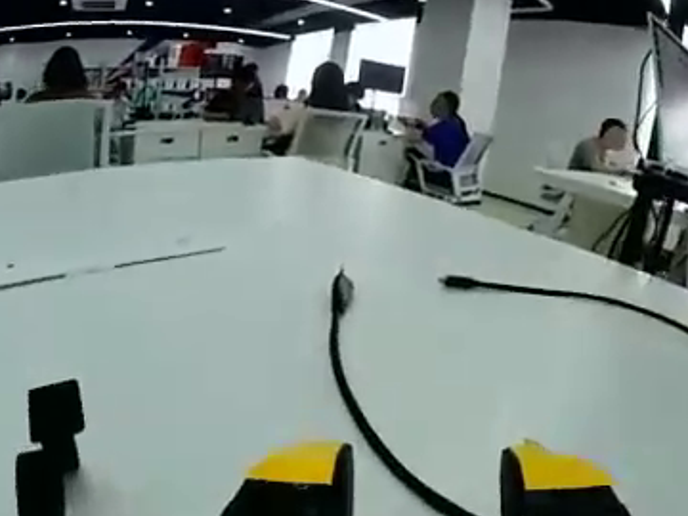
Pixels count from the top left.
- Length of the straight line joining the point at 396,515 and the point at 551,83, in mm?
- ~5478 millimetres
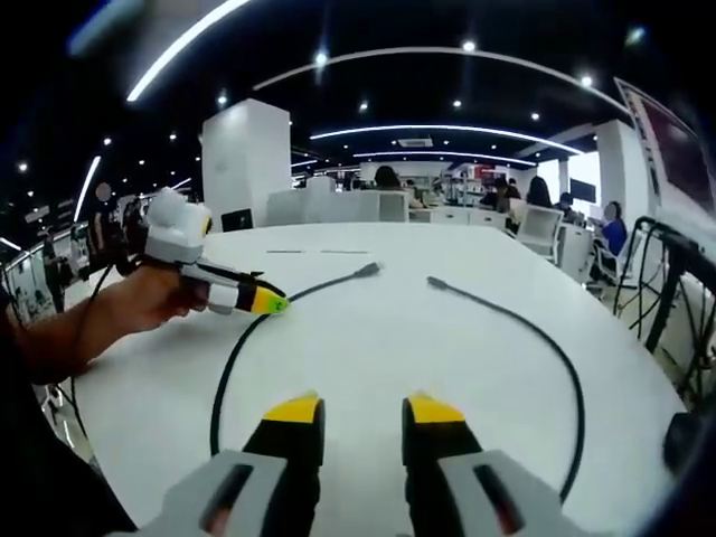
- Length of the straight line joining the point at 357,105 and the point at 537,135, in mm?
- ~4209 millimetres
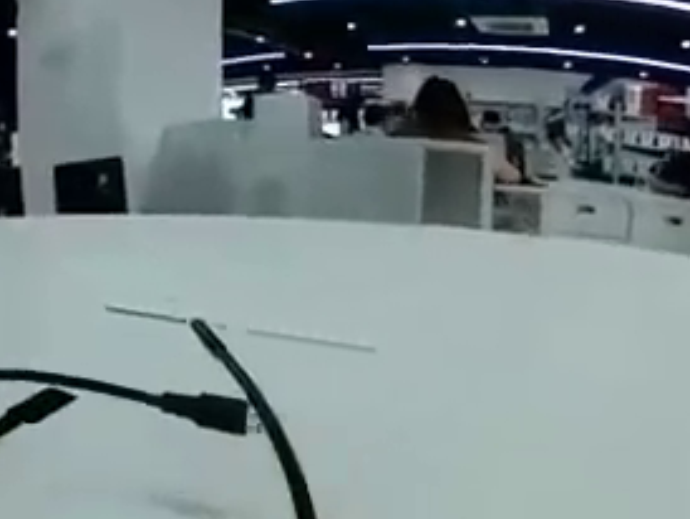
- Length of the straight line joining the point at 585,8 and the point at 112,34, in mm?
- ~5242 millimetres
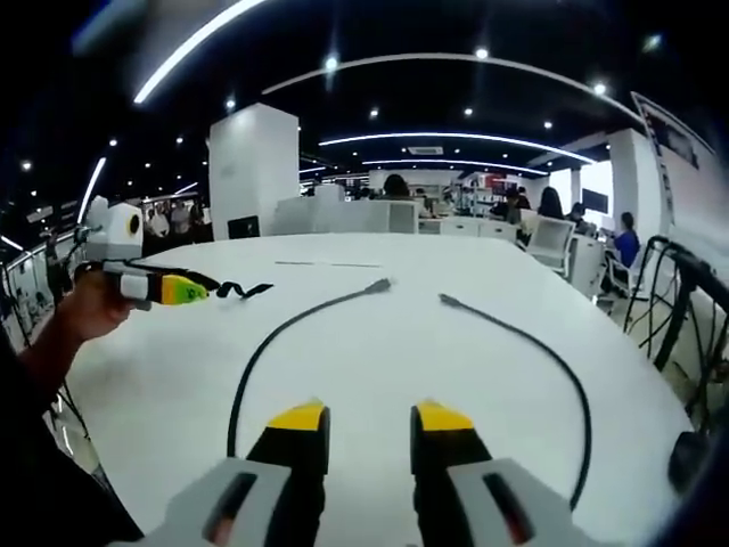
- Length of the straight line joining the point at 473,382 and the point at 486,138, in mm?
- ~5700 millimetres
